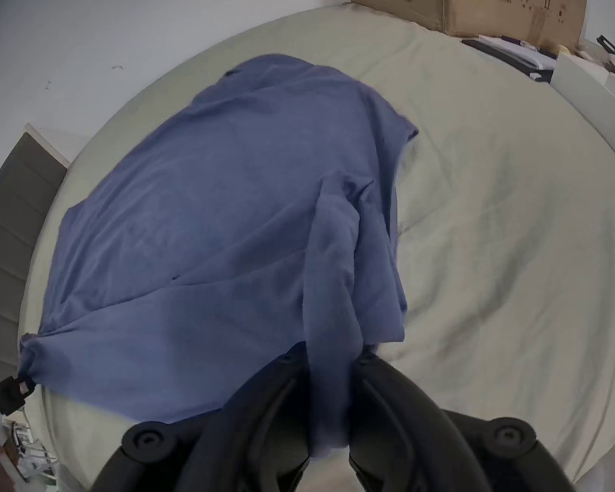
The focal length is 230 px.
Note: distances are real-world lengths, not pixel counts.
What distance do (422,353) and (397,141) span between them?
0.15 m

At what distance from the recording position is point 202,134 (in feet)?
0.78

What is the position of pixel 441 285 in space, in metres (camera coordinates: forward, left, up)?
(0.118, -0.076, -0.022)

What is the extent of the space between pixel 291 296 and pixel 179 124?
0.916 ft

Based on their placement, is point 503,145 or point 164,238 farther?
point 164,238

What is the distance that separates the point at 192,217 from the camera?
0.20m

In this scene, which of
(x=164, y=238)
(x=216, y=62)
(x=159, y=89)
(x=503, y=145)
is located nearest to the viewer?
(x=503, y=145)

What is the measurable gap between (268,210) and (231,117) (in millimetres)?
140

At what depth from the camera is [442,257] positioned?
124 mm

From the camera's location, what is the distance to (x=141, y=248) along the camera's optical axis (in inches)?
8.06

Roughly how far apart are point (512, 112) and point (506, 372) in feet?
0.80

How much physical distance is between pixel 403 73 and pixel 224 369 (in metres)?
0.34

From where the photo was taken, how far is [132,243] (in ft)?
0.68

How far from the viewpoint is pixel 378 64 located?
0.23 metres

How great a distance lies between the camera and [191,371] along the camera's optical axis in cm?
14.6

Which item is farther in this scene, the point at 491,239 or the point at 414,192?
the point at 414,192

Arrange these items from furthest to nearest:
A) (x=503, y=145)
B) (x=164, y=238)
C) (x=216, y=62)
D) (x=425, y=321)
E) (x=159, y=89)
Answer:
(x=159, y=89) > (x=216, y=62) > (x=164, y=238) > (x=503, y=145) > (x=425, y=321)

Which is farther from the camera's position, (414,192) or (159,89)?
(159,89)

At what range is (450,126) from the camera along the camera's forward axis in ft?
0.53

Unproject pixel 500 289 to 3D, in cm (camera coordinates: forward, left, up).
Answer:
(10.5, -11.2, -2.6)

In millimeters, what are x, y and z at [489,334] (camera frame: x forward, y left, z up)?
(98, -100, -49)

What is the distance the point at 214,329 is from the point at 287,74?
0.29m

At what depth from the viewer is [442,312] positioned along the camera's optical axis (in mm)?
112
